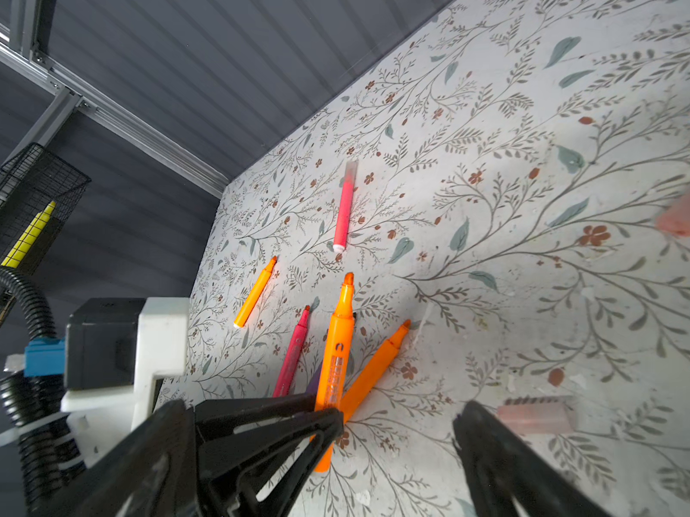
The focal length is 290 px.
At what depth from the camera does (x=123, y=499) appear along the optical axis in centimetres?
6.1

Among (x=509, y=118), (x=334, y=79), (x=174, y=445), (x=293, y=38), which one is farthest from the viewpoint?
(x=334, y=79)

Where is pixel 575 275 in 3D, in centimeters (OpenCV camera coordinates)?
(15.5, 1.0, 21.0)

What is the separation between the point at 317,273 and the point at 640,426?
301mm

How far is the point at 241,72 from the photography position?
568mm

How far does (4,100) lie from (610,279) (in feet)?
3.07

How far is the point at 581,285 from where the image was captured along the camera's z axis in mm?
206

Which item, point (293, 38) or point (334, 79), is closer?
point (293, 38)

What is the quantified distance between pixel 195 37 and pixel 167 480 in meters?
0.67

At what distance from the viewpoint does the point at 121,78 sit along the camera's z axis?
586mm

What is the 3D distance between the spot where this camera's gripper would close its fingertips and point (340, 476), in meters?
0.21

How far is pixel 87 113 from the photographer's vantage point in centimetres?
60.9

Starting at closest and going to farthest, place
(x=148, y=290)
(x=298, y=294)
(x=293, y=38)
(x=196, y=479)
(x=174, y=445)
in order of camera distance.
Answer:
(x=174, y=445) → (x=196, y=479) → (x=298, y=294) → (x=293, y=38) → (x=148, y=290)

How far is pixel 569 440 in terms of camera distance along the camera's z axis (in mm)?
181

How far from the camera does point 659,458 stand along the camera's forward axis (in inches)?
6.30

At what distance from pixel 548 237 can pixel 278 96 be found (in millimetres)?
574

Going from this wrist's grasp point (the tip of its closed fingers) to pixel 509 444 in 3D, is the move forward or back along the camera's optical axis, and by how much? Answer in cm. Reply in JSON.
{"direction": "back", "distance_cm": 1.7}

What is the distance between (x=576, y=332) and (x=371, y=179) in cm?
26.5

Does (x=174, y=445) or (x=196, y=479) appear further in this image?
(x=196, y=479)

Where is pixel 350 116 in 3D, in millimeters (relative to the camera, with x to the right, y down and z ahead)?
(6, -227, 489)

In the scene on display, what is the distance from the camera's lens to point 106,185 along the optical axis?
613mm

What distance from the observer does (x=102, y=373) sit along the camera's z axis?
0.11 m

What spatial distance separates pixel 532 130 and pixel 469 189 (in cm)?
6.8

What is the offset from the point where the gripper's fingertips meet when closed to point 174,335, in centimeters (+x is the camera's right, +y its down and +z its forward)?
(-6.6, -1.7, 2.6)

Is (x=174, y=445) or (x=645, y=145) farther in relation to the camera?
(x=645, y=145)

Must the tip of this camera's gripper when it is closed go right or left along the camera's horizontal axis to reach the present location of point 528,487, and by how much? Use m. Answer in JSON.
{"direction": "right", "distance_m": 0.050}

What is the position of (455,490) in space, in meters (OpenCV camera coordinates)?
(0.073, 0.147, 0.206)
